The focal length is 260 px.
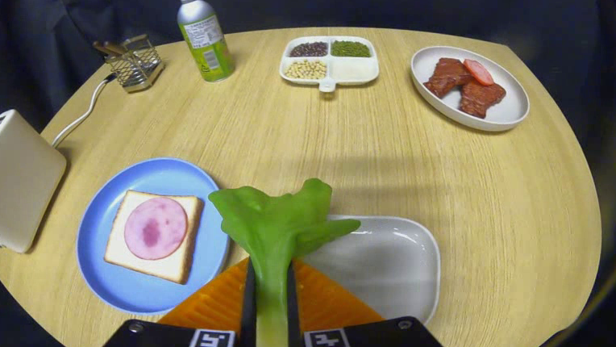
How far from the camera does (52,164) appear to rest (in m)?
0.285

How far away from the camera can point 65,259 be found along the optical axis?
0.770 feet

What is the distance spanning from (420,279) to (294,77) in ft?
1.108

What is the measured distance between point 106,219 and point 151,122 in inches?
8.04

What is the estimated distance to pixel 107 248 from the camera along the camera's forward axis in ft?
0.728

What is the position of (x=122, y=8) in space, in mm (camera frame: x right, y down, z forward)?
(-628, -657, 574)

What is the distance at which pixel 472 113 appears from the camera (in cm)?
28.9

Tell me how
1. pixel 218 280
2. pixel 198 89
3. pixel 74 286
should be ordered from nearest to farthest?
pixel 218 280, pixel 74 286, pixel 198 89

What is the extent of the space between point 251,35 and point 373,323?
2.058 ft

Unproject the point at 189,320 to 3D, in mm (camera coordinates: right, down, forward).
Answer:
(-42, 67, 80)

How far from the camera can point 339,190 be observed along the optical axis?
270mm

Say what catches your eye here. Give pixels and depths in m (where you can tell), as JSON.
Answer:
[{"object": "leafy greens", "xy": [277, 228], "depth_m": 0.160}, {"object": "rounded white tray", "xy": [394, 265], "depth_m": 0.211}, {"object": "blue plate", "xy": [104, 273], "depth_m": 0.213}, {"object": "cream toaster", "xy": [11, 180]}]

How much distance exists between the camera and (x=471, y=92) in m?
0.307

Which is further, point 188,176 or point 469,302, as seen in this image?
point 188,176

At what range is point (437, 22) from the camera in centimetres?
48.1

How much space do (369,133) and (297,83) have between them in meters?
0.152

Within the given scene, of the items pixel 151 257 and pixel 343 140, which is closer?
pixel 151 257

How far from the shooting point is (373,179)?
273 millimetres
